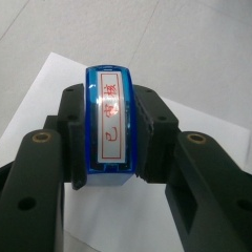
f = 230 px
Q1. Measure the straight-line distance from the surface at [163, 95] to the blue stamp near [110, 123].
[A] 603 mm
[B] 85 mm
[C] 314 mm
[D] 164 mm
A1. [B]

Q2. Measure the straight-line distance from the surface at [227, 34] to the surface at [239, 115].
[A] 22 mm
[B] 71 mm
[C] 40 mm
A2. [B]

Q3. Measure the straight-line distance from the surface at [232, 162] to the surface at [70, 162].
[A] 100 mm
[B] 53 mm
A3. [B]

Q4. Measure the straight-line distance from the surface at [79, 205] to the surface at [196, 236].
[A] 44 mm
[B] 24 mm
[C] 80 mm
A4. [C]

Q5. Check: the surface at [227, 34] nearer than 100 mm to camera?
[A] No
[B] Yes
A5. [A]

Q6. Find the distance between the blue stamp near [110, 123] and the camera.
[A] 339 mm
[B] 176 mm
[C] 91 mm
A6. [C]

